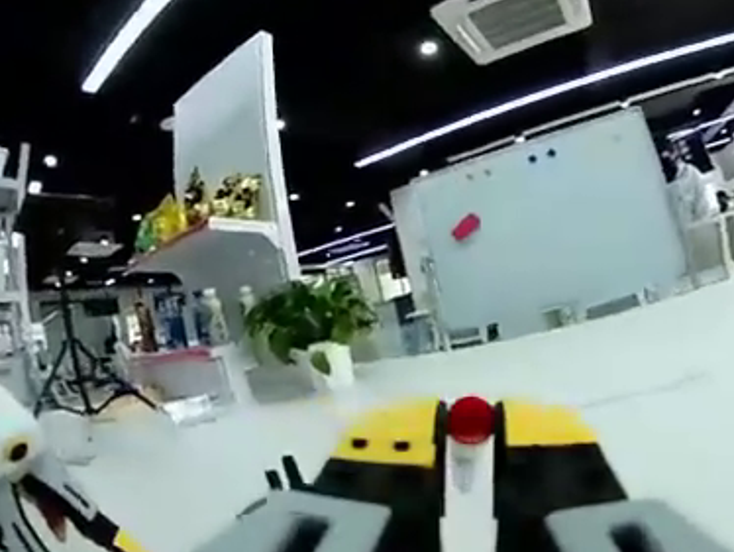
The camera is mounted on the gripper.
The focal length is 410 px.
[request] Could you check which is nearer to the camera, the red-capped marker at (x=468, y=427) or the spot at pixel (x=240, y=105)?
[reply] red-capped marker at (x=468, y=427)
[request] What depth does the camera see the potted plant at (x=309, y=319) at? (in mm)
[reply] 1021
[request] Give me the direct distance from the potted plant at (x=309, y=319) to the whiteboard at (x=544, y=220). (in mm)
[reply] 834
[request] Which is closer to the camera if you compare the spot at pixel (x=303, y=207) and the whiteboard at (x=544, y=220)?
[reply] whiteboard at (x=544, y=220)
